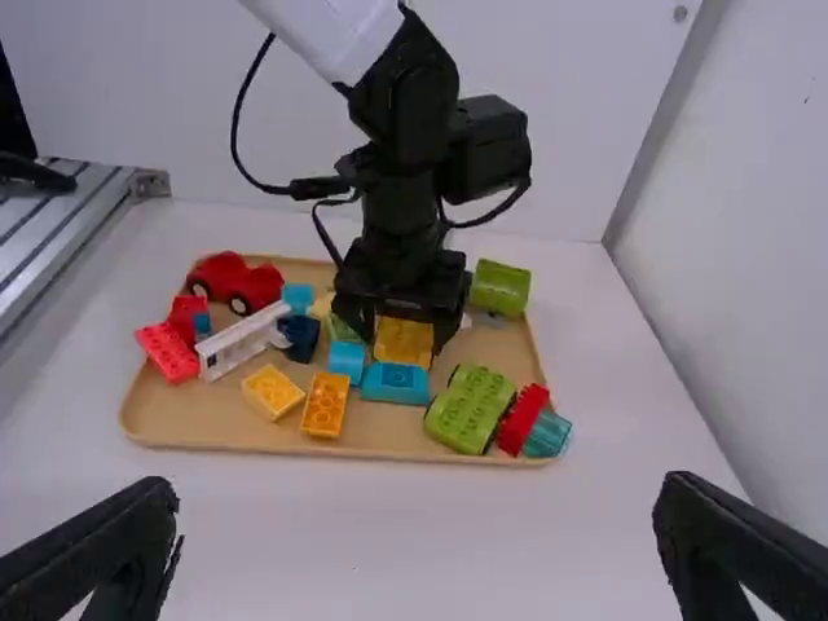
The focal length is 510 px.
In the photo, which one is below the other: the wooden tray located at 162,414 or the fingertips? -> the fingertips
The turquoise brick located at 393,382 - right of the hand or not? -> no
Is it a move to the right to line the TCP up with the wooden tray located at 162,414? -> no
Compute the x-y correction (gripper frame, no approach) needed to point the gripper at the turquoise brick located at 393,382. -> left: 22 mm, then down: 184 mm
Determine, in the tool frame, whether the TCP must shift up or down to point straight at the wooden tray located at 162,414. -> down
